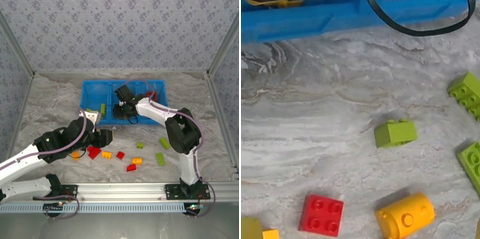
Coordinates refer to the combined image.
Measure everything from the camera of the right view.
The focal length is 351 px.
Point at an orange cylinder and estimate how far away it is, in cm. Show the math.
Position in the image: (405, 216)
Edges: (381, 228), (433, 205)
Size in the image = √((433 − 381)² + (228 − 205)²) = 57 px
Real size ≈ 5.5 cm
Depth = focal length × real size / size in the image = 351 × 5.5 / 57 = 33.9 cm
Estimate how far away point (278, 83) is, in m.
0.35
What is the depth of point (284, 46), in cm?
35.9
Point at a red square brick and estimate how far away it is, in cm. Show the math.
Position in the image: (322, 214)
Edges: (301, 211), (340, 218)
Size in the image = √((340 − 301)² + (218 − 211)²) = 40 px
Real size ≈ 3.5 cm
Depth = focal length × real size / size in the image = 351 × 3.5 / 40 = 30.7 cm
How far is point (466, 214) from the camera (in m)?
0.39
